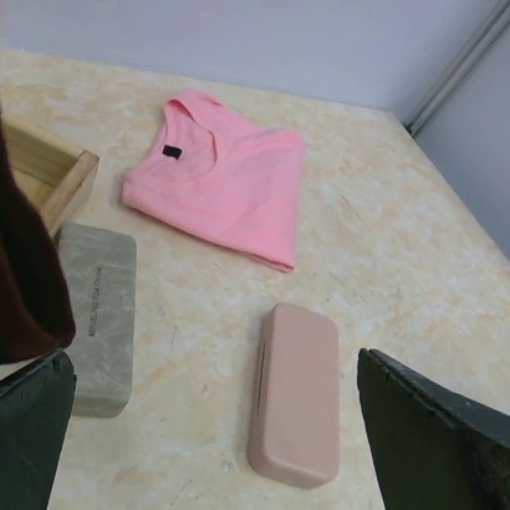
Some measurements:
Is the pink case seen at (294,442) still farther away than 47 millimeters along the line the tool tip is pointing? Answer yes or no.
Yes

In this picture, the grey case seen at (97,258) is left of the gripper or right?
Left

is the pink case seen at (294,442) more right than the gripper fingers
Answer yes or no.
Yes

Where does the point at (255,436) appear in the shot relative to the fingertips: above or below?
Below

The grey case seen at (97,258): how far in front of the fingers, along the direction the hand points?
204 millimeters

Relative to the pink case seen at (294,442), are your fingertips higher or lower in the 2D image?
Higher

